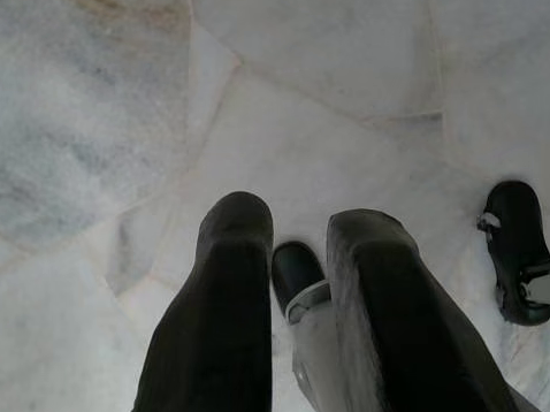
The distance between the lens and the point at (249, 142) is 62.2 cm.
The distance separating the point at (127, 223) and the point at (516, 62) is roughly 56.0 cm.
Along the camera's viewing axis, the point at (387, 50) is 61.3 cm out.
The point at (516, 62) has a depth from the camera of 61.7 cm.
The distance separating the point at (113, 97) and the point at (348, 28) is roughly 32.2 cm.
